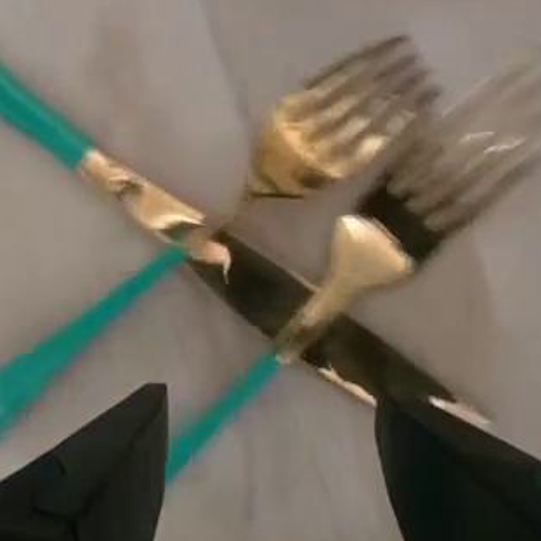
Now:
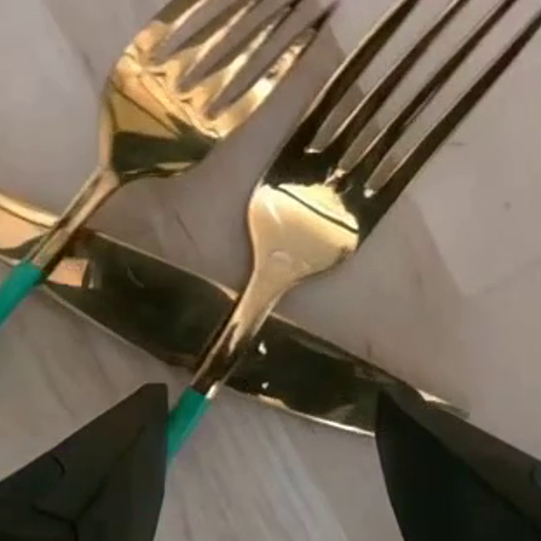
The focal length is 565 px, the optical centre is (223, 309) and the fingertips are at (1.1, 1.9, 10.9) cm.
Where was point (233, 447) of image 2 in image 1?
[296, 406]
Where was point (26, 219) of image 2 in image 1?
[184, 213]
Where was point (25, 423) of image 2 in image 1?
[152, 363]
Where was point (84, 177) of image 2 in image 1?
[231, 193]
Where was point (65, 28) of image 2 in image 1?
[234, 87]
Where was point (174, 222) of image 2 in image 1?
[284, 231]
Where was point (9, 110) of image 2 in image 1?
[185, 138]
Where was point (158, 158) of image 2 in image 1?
[286, 186]
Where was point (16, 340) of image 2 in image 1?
[158, 300]
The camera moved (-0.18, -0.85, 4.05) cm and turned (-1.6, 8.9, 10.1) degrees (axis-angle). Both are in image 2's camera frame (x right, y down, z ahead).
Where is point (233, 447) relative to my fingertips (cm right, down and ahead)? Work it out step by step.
Same point in image 1: (296, 406)
Lens distortion: small
With the camera's turn undone = (296, 406) rotated by (1.6, -8.9, -10.1) degrees = (222, 383)
Shift in y = 383 − 447 = -64 px
Pixels from centre = 383 − 309 = 74 px
Depth = (focal length × move down − pixels from centre × move ahead) / shift = (565 × (-0.85) − 74 × 4.05) / (-64) = (-480.25 − 299.7) / (-64) = -779.95 / (-64) = 12.2 cm
Right of the camera = (x − centre x) × depth / focal length = (233 − 223) × 12.2 / 565 = 0.2 cm
Down from the camera = (y − centre y) × depth / focal length = (447 − 309) × 12.2 / 565 = 3.0 cm
From the fingertips = (right, down, depth) − fingertips = (0.2, 3.0, 12.2) − (1.1, 1.9, 10.9) = (-0.9, 1.1, 1.3) cm
Between the fingers? maybe
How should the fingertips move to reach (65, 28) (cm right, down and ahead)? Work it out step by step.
Same point in image 1: (234, 87)
Lens distortion: small
With the camera's turn undone = (234, 87) rotated by (1.6, -8.9, -10.1) degrees = (104, 75)
Shift in y = 75 − 28 = 47 px
Pixels from centre = 75 − 309 = -234 px
Depth = (focal length × move down − pixels from centre × move ahead) / shift = (565 × (-0.85) − (-234) × 4.05) / 47 = (-480.25 − (-947.7)) / 47 = 467.45 / 47 = 9.9 cm
Right of the camera = (x − centre x) × depth / focal length = (65 − 223) × 9.9 / 565 = -2.8 cm
Down from the camera = (y − centre y) × depth / focal length = (28 − 309) × 9.9 / 565 = -4.9 cm
From the fingertips = (right, down, depth) − fingertips = (-2.8, -4.9, 9.9) − (1.1, 1.9, 10.9) = (-3.9, -6.8, -1.0) cm
Between the fingers? no
